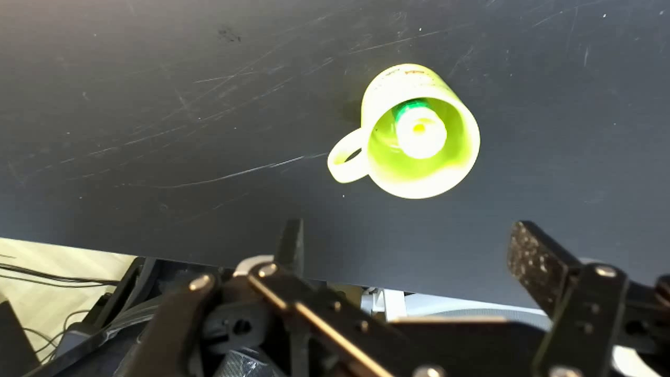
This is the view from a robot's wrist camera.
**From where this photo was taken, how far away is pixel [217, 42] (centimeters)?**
34.4 centimeters.

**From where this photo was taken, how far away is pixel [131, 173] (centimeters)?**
41.5 centimeters.

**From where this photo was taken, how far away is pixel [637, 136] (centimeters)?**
37.0 centimeters.

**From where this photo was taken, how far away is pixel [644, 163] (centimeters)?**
38.3 centimeters.

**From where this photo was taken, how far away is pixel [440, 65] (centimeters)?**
34.6 centimeters.

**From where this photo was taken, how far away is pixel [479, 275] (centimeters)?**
46.2 centimeters.

